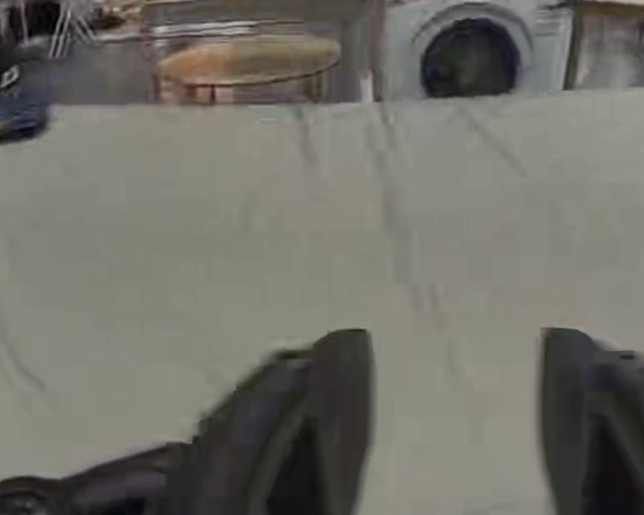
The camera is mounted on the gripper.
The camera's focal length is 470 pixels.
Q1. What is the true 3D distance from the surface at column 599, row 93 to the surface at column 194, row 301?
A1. ~93.6 cm

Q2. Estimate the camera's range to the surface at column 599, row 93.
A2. ~88.8 cm

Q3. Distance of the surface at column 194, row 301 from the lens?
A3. ~48.5 cm

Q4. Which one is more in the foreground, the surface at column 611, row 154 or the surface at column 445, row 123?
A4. the surface at column 611, row 154

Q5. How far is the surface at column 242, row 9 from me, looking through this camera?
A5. ~139.0 cm

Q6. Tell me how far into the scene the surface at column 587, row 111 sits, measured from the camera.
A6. ~81.0 cm

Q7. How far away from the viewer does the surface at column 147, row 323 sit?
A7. ~46.1 cm

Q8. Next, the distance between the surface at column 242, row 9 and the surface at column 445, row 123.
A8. ~94.0 cm

